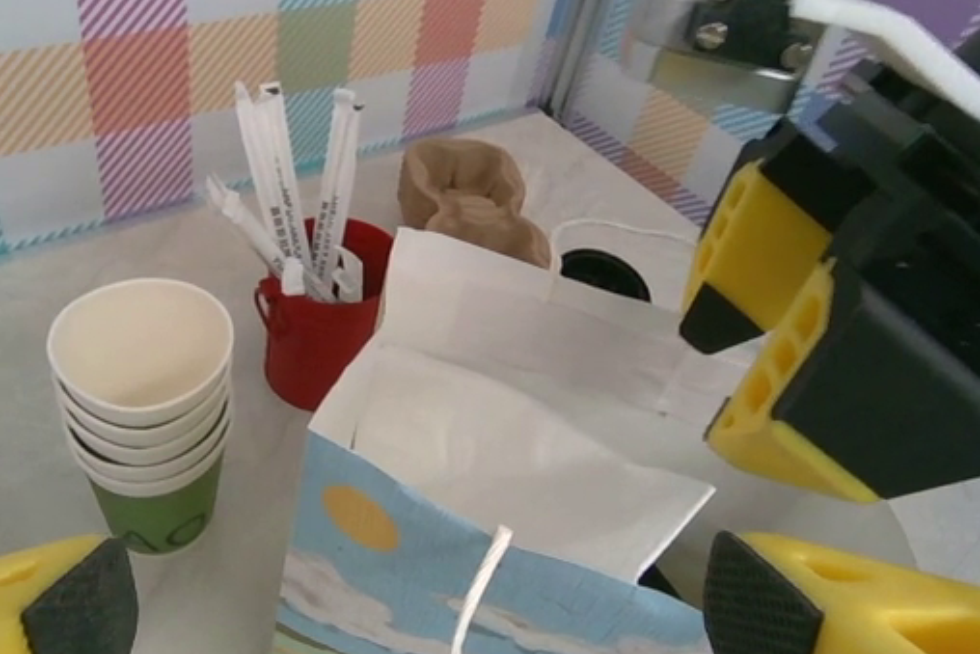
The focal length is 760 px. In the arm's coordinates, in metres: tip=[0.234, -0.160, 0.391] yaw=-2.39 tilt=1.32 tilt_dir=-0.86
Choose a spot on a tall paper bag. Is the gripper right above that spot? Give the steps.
Tall paper bag: pixel (388, 597)
Going straight down, the gripper lands: below the image
Error right in the image ~ 0.021 m
Error up in the image ~ 0.088 m
Image right, in the arm's axes = (cos(yaw), sin(yaw)) = (cos(-2.39), sin(-2.39)) = (-0.731, -0.683)
Image up, in the arm's axes = (-sin(yaw), cos(yaw)) = (0.683, -0.731)
Move = error right * image right + error up * image up = 0.021 * (-0.731, -0.683) + 0.088 * (0.683, -0.731) = (0.045, -0.079) m
New position = tip + move = (0.234, -0.160) + (0.045, -0.079) = (0.279, -0.239) m
Distance to move = sqrt(0.045**2 + (-0.079)**2) = 0.091 m
Lined up (within 0.02 m)? 0.091 >= 0.02, so no
